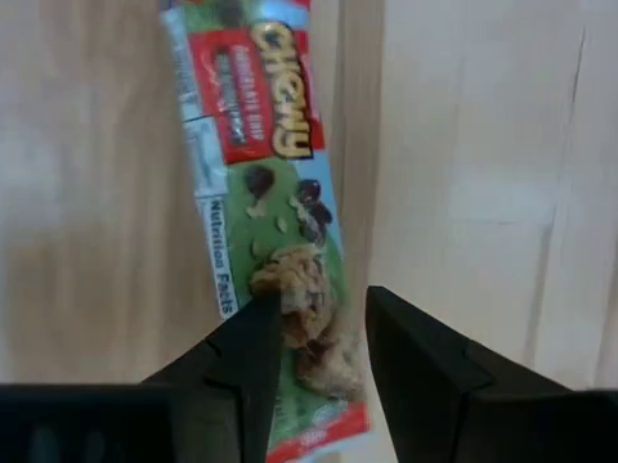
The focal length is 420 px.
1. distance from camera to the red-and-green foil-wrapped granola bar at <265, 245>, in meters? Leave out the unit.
0.104
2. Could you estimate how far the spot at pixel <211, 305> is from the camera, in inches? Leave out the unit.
4.9
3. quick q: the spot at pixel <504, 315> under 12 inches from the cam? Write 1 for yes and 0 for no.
1
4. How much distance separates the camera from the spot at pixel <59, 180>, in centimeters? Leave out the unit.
10.7
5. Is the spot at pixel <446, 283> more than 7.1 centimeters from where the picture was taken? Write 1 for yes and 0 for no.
1
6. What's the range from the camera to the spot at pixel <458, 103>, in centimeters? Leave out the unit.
14.1
